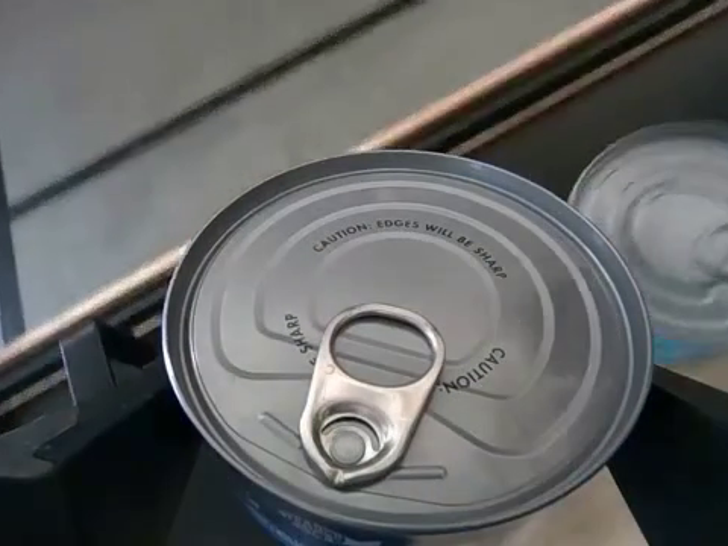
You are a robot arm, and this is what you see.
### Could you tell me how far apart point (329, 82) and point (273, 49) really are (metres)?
0.27 metres

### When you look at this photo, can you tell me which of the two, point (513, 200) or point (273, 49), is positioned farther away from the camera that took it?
Point (273, 49)

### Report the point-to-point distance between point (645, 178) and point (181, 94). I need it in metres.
1.70 metres

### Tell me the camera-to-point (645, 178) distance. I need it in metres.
0.18 metres

